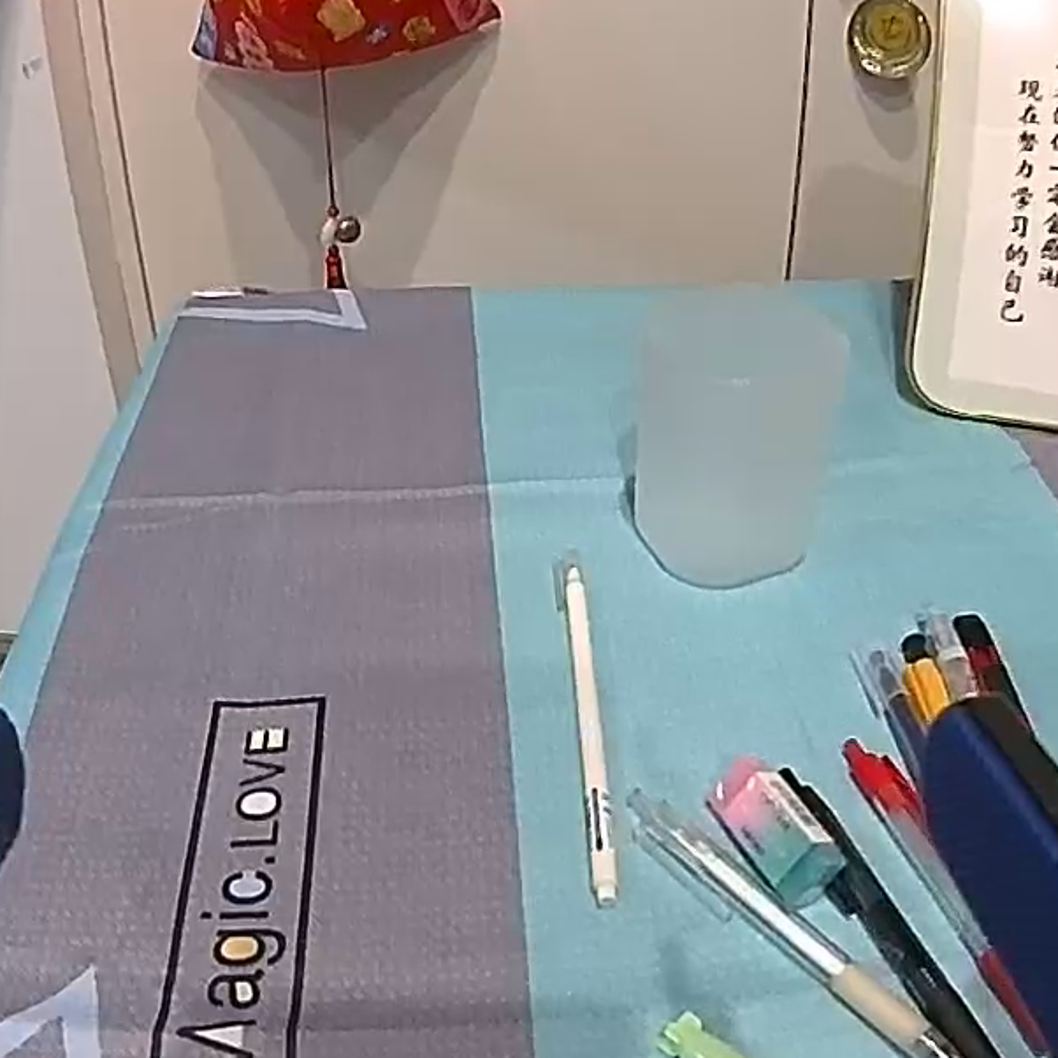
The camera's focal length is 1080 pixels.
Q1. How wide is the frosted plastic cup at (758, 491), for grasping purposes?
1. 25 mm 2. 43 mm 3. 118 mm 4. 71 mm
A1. 4

